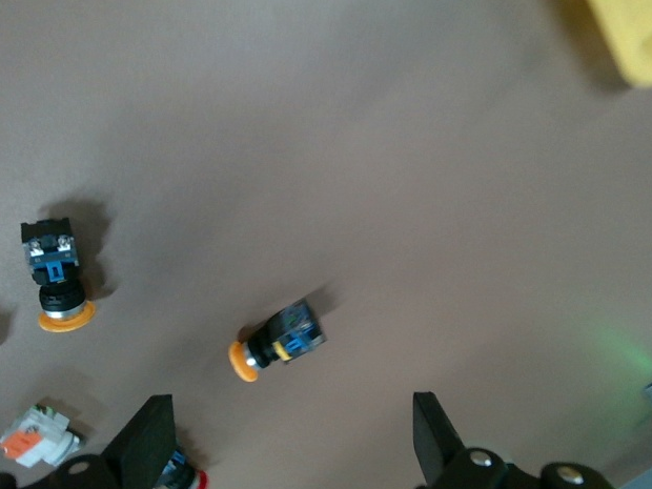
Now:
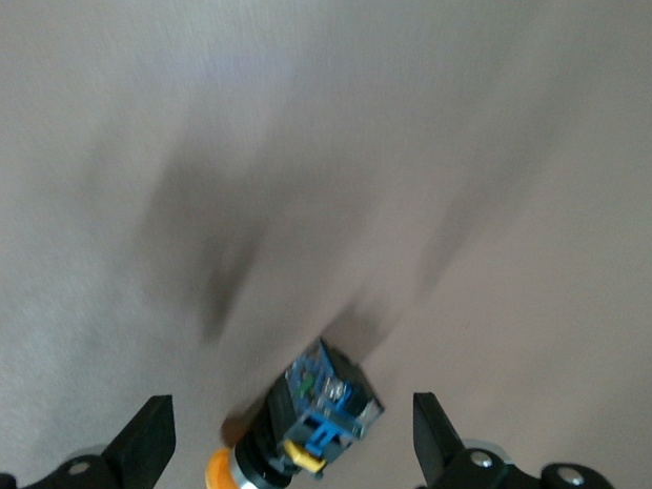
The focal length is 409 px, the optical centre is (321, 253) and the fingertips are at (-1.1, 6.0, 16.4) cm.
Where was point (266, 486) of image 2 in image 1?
[260, 361]
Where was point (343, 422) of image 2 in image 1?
[305, 340]
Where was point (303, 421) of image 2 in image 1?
[286, 335]
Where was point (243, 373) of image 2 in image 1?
[258, 307]
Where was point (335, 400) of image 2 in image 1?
[304, 329]
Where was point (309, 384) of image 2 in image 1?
[293, 319]
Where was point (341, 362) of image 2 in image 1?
[311, 313]
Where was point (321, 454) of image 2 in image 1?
[290, 353]
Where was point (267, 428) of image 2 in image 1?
[266, 335]
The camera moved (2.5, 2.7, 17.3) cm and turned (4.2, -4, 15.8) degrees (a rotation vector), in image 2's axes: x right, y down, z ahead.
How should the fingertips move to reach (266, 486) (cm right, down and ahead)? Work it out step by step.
Match in image 1: (260, 361)
Lens distortion: small
Without the rotation = (260, 361) rotated by (-4.2, 4, -15.8) degrees = (324, 402)
Disparity in y = 402 - 486 = -84 px
Pixels from centre = 402 - 253 = 149 px
Depth = (focal length × move down - pixels from centre × move ahead) / disparity = (409 × 2.7 - 149 × 17.3) / (-84) = (1104.3 - 2577.7) / (-84) = -1473.4 / (-84) = 17.5 cm
Right of the camera ≈ -2.4 cm
Down from the camera ≈ 10.1 cm
Offset = (right, down, depth) - fingertips = (-2.4, 10.1, 17.5) - (-1.1, 6.0, 16.4) = (-1.3, 4.1, 1.1) cm
Between the fingers? no
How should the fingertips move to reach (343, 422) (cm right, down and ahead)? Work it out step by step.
Match in image 1: (305, 340)
Lens distortion: small
Without the rotation = (305, 340) rotated by (-4.2, 4, -15.8) degrees = (362, 369)
Disparity in y = 369 - 422 = -53 px
Pixels from centre = 369 - 253 = 116 px
Depth = (focal length × move down - pixels from centre × move ahead) / disparity = (409 × 2.7 - 116 × 17.3) / (-53) = (1104.3 - 2006.8) / (-53) = -902.5 / (-53) = 17.0 cm
Right of the camera = (x - centre x) × depth / focal length = (343 - 321) × 17.0 / 409 = 0.9 cm
Down from the camera = (y - centre y) × depth / focal length = (422 - 253) × 17.0 / 409 = 7.0 cm
Offset = (right, down, depth) - fingertips = (0.9, 7.0, 17.0) - (-1.1, 6.0, 16.4) = (2.0, 1.0, 0.6) cm
Between the fingers? maybe
